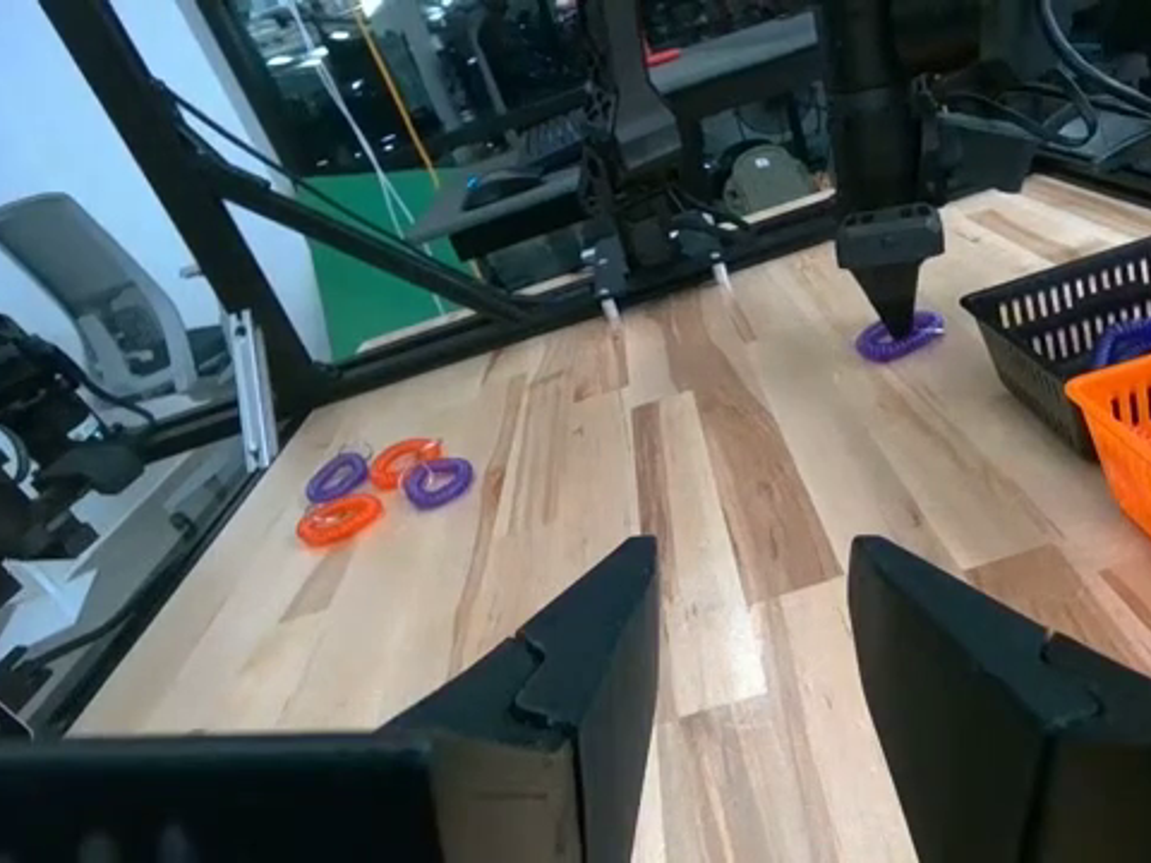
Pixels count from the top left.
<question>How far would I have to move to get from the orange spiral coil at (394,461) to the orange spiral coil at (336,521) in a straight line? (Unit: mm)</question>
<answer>A straight line from the orange spiral coil at (394,461) to the orange spiral coil at (336,521) would be 68 mm long.</answer>
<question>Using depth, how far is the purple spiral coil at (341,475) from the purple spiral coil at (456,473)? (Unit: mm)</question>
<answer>The Euclidean distance from the purple spiral coil at (341,475) to the purple spiral coil at (456,473) measures 108 mm.</answer>
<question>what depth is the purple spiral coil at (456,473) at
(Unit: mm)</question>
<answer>The purple spiral coil at (456,473) is at a depth of 518 mm.</answer>
